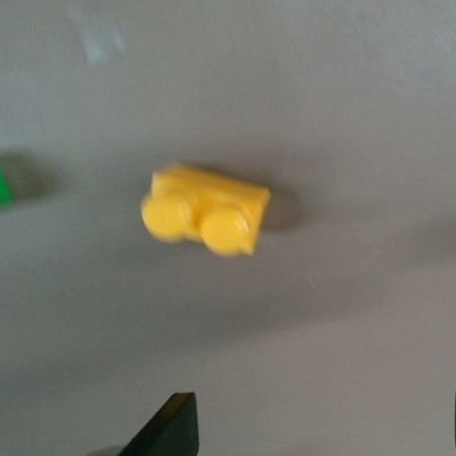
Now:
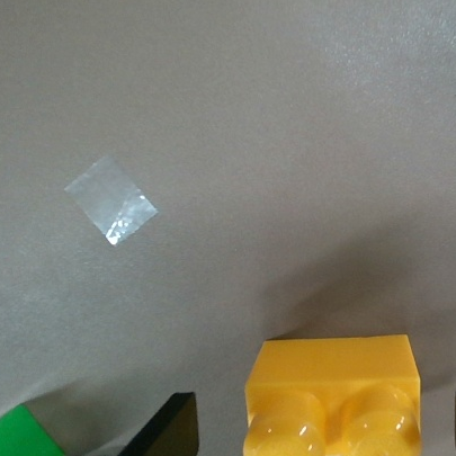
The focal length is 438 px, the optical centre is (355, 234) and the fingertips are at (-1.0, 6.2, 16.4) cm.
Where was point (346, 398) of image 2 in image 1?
[214, 202]
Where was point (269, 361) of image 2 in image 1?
[174, 170]
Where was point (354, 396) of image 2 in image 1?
[219, 202]
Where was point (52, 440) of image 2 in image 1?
[8, 186]
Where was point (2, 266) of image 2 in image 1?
[1, 48]
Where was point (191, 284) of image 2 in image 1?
[136, 108]
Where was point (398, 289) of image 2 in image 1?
[275, 162]
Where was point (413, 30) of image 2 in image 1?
out of view
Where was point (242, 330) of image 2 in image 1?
[164, 150]
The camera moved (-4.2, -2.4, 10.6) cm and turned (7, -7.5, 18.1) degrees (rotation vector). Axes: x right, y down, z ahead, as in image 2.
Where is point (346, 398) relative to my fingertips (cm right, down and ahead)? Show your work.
In image 1: (214, 202)
Lens distortion: small
With the camera's turn undone = (214, 202) rotated by (-7, 7.5, -18.1) degrees = (279, 290)
Disparity in y = 290 - 398 = -108 px
Pixels from centre = 290 - 234 = 56 px
Depth = (focal length * move down - pixels from centre * move ahead) / disparity = (438 * (-2.4) - 56 * 10.6) / (-108) = (-1051.2 - 593.6) / (-108) = -1644.8 / (-108) = 15.2 cm
Right of the camera = (x - centre x) * depth / focal length = (346 - 355) * 15.2 / 438 = -0.3 cm
Down from the camera = (y - centre y) * depth / focal length = (398 - 234) * 15.2 / 438 = 5.7 cm
From the fingertips = (right, down, depth) - fingertips = (-0.3, 5.7, 15.2) - (-1.0, 6.2, 16.4) = (0.7, -0.5, -1.2) cm
Between the fingers? yes
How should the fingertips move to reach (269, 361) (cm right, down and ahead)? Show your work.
In image 1: (174, 170)
Lens distortion: small
With the camera's turn undone = (174, 170) rotated by (-7, 7.5, -18.1) degrees = (236, 272)
Disparity in y = 272 - 361 = -89 px
Pixels from centre = 272 - 234 = 38 px
Depth = (focal length * move down - pixels from centre * move ahead) / disparity = (438 * (-2.4) - 38 * 10.6) / (-89) = (-1051.2 - 402.8) / (-89) = -1454 / (-89) = 16.3 cm
Right of the camera = (x - centre x) * depth / focal length = (269 - 355) * 16.3 / 438 = -3.2 cm
Down from the camera = (y - centre y) * depth / focal length = (361 - 234) * 16.3 / 438 = 4.7 cm
From the fingertips = (right, down, depth) - fingertips = (-3.2, 4.7, 16.3) - (-1.0, 6.2, 16.4) = (-2.2, -1.5, -0.1) cm
Between the fingers? maybe
